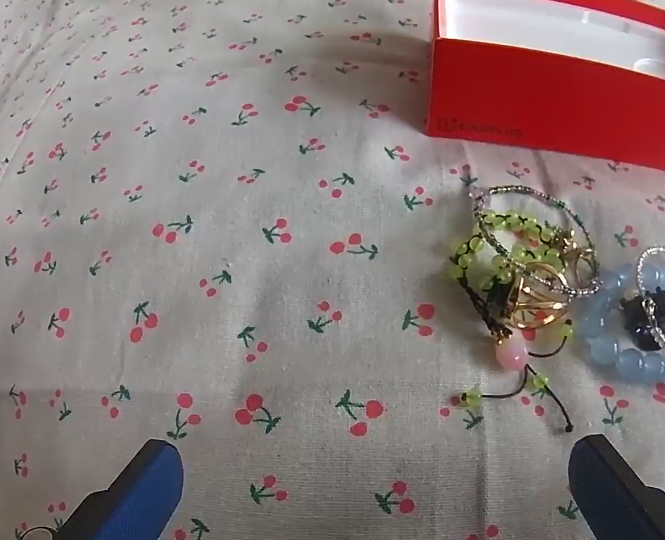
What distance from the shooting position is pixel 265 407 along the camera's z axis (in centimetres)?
15.0

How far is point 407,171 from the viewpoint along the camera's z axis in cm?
19.9

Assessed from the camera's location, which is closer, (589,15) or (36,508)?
(36,508)

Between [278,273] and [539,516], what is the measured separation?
0.132m

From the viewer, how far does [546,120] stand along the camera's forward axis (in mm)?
188

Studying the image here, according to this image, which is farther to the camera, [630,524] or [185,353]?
[185,353]

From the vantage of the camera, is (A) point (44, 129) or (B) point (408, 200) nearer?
(B) point (408, 200)

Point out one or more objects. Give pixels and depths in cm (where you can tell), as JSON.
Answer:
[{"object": "blue bead bracelet", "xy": [624, 355]}, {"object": "green bead bracelet", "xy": [473, 245]}, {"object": "open red box", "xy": [593, 128], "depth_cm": 18.5}]

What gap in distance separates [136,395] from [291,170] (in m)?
0.118

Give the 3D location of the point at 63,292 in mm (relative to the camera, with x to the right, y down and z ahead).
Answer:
(-128, 8, 189)

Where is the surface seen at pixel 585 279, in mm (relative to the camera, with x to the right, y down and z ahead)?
(104, 3, 166)

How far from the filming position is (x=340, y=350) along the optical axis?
0.160 metres

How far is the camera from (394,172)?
19.9 centimetres

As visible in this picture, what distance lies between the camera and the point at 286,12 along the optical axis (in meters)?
0.284

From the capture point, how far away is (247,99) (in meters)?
0.232

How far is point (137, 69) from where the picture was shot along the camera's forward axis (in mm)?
274

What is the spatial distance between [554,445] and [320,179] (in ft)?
0.474

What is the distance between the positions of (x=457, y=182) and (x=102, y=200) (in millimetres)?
176
